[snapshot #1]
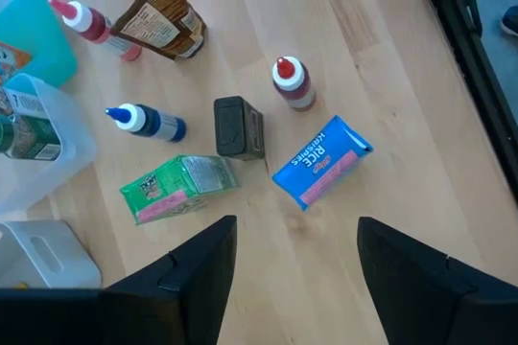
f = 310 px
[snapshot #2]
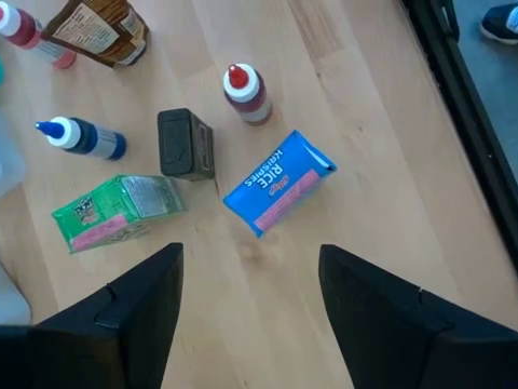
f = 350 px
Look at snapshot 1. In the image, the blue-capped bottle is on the left.
